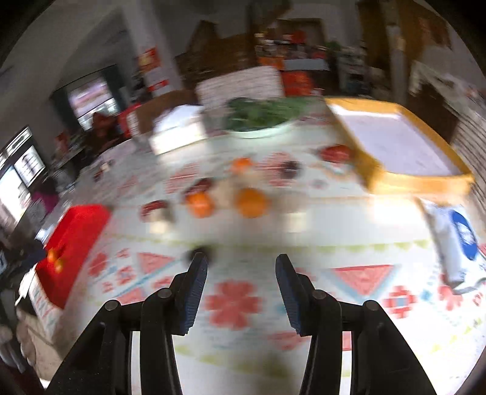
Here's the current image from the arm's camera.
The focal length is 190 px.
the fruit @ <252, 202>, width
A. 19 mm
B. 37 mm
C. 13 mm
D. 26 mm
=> B
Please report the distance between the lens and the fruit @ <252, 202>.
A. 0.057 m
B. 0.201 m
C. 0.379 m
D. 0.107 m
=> B
